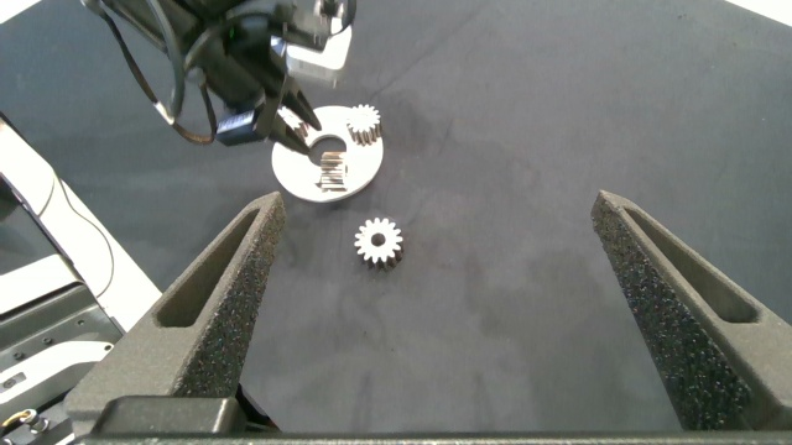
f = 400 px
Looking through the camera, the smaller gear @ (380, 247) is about 431 millimetres away.
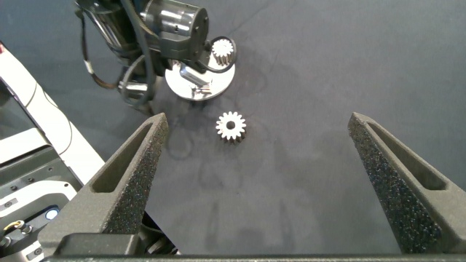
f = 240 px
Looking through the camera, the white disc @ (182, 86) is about 451 millimetres away.
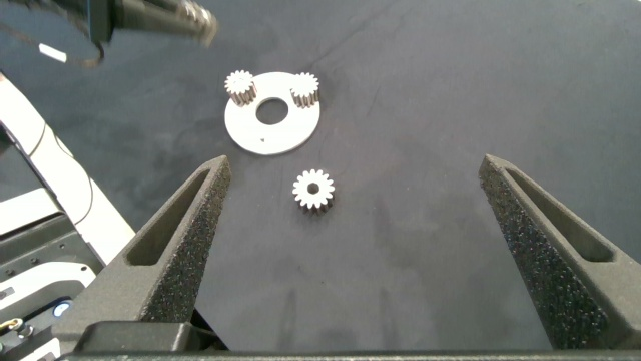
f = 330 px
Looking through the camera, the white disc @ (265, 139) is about 454 millimetres away.
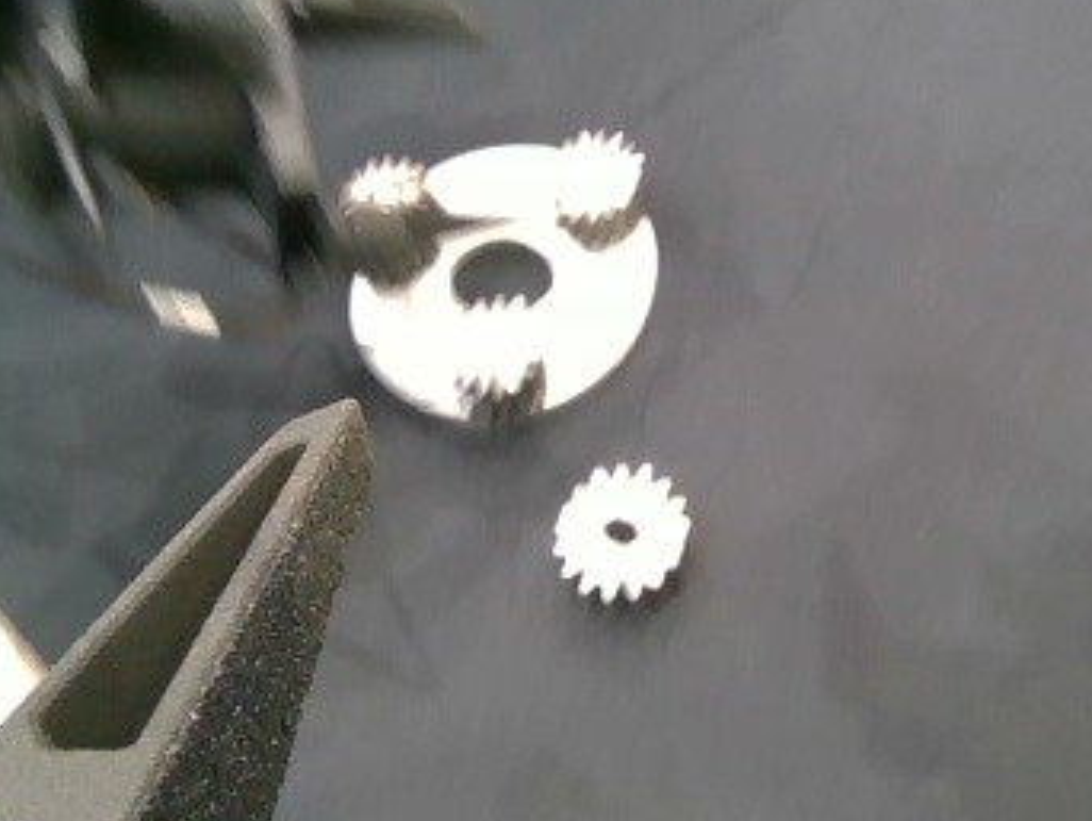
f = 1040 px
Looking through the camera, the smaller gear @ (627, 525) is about 420 millimetres away.
